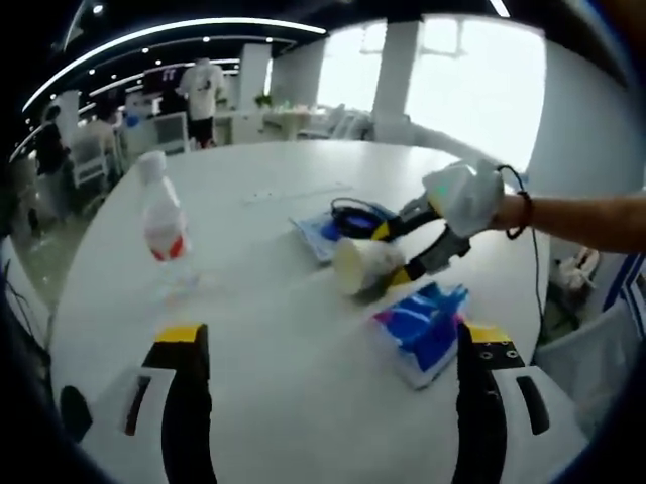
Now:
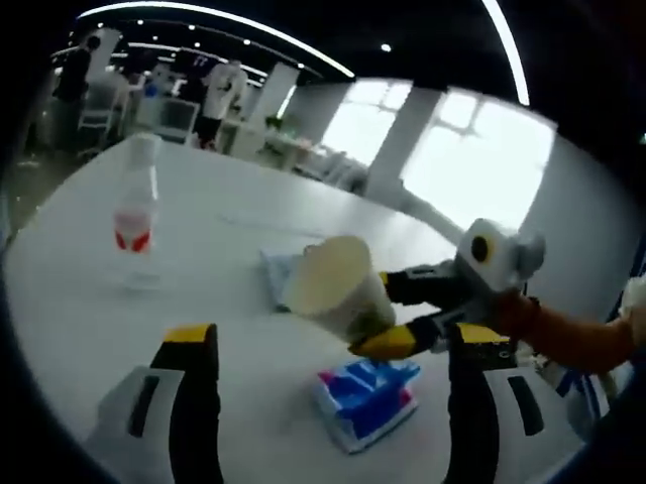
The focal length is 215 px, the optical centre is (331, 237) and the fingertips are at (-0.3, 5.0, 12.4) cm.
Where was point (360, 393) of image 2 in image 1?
[418, 326]
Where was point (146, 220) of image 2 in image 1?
[176, 227]
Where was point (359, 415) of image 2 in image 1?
[421, 347]
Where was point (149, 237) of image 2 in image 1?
[183, 241]
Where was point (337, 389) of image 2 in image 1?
[395, 326]
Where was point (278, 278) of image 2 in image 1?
[314, 237]
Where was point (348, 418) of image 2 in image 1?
[411, 352]
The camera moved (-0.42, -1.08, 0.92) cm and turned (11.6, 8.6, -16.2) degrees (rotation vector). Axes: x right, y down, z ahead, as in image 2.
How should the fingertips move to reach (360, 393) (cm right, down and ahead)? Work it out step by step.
Same point in image 1: (418, 326)
Lens distortion: too large to triangulate
Depth ≈ 19.1 cm
Right of the camera ≈ 3.3 cm
Down from the camera ≈ 17.5 cm
Offset = (right, down, depth) - fingertips = (3.3, 17.5, 19.1) - (-0.3, 5.0, 12.4) = (3.6, 12.5, 6.7) cm
Would closing now pinch that exact spot? no
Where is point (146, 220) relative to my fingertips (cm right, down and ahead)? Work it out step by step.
Same point in image 1: (176, 227)
Lens distortion: too large to triangulate
Depth ≈ 14.8 cm
Right of the camera ≈ -17.6 cm
Down from the camera ≈ -1.6 cm
Offset = (right, down, depth) - fingertips = (-17.6, -1.6, 14.8) - (-0.3, 5.0, 12.4) = (-17.3, -6.6, 2.4) cm
Would closing now pinch that exact spot? no
